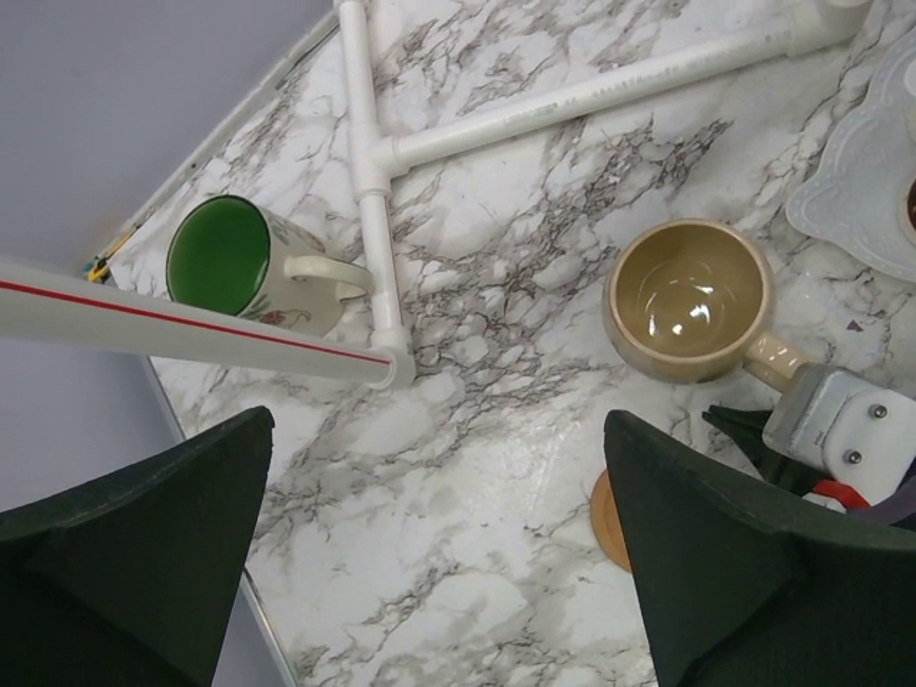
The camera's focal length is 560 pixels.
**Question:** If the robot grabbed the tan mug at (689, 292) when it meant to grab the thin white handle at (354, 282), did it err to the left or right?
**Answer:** Right.

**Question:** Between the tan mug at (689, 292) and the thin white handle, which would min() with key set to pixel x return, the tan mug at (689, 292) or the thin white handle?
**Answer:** The thin white handle.

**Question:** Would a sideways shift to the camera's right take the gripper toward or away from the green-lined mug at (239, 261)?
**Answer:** Away from.

